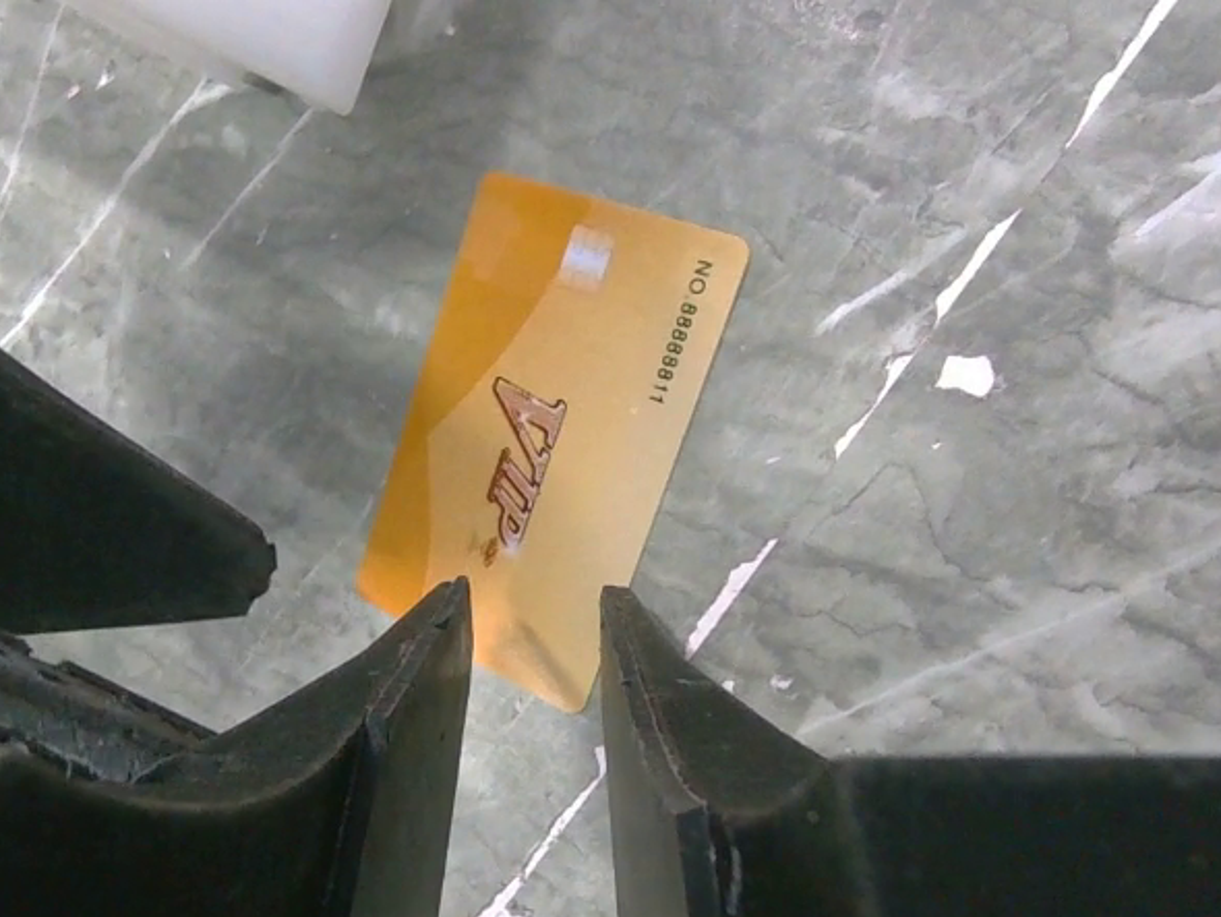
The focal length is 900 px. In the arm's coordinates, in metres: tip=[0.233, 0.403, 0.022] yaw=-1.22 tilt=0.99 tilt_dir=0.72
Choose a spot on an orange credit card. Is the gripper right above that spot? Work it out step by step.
Orange credit card: at (597, 284)
Spot straight below the gripper: (532, 605)
Offset right in the picture ≈ 0.007 m
Offset up in the picture ≈ 0.054 m
Picture right, in the arm's axes = (cos(yaw), sin(yaw)) = (cos(-1.22), sin(-1.22)) = (0.344, -0.939)
Picture up, in the arm's axes = (-sin(yaw), cos(yaw)) = (0.939, 0.344)
Move = offset right · picture right + offset up · picture up = 0.007 · (0.344, -0.939) + 0.054 · (0.939, 0.344) = (0.053, 0.012) m
Goal = tip + move = (0.233, 0.403) + (0.053, 0.012) = (0.286, 0.415) m
Distance to move = √(0.053² + 0.012²) = 0.054 m
Lined up (within 0.02 m)? 0.054 ≥ 0.02, so no
